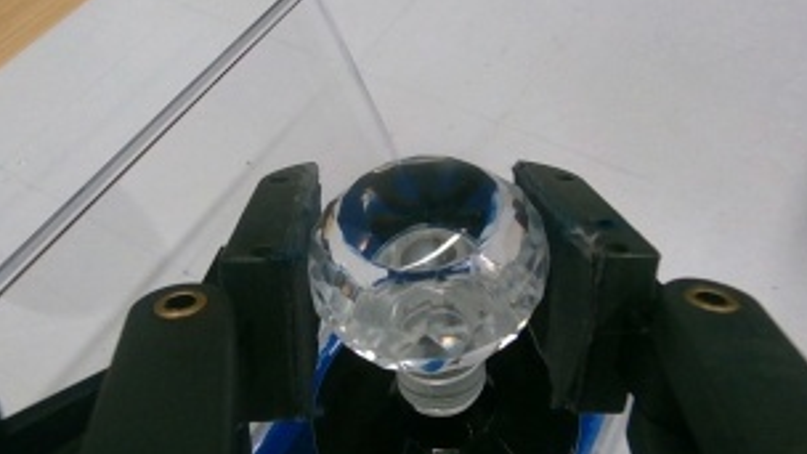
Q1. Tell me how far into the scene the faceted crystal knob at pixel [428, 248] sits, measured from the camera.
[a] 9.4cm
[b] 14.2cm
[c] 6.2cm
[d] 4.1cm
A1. [a] 9.4cm

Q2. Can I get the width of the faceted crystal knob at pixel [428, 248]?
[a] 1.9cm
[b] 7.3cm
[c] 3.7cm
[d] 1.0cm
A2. [c] 3.7cm

